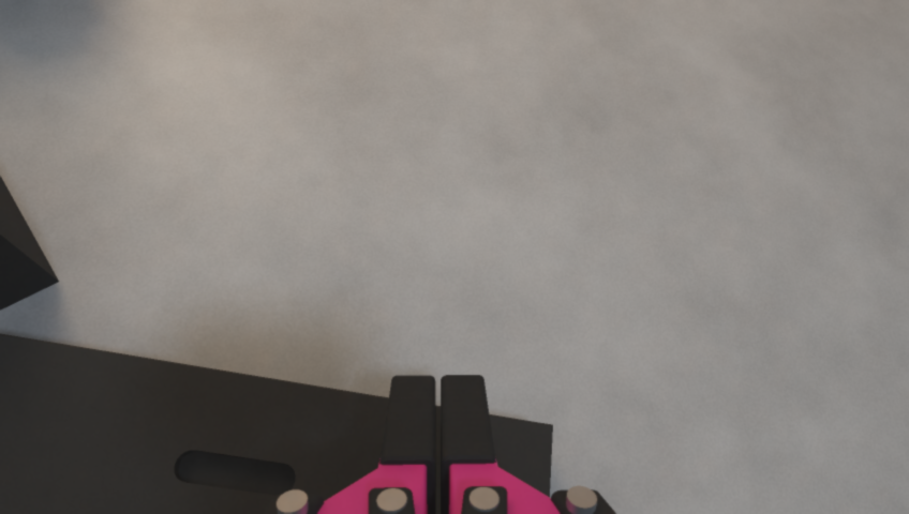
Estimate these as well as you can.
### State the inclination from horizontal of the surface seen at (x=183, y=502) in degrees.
0 deg

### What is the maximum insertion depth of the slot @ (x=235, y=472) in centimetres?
0.4 centimetres

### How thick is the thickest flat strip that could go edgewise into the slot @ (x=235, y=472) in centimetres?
0.7 centimetres

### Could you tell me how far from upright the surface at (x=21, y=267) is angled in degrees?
0 deg

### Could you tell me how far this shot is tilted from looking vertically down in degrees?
27 deg

